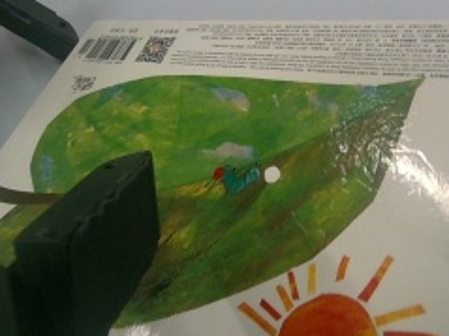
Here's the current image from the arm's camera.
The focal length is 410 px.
how far away is the point at (209, 205) from the camera in this shot
A rough figure will do.
=> 4 inches
I'd like the distance from the camera to the point at (316, 308). A rough figure will do.
=> 3 inches
For this photo, is the leaf cover at (265, 177) or the point at (376, 333) closer to the camera?
=> The point at (376, 333)
